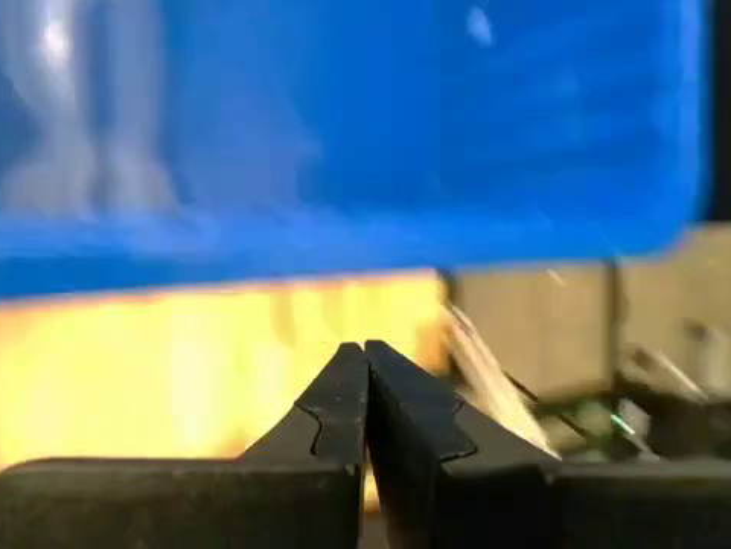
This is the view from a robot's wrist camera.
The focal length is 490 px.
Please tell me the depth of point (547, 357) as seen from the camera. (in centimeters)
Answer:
Point (547, 357) sits about 164.8 cm away.
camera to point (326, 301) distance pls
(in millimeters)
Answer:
390 mm from the camera.
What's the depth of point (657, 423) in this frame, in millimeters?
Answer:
It's 526 mm away.
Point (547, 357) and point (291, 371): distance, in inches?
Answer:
About 56.6 in apart.
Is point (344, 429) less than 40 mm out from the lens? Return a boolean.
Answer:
false
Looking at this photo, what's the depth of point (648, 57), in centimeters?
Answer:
Estimated at 25.7 cm.
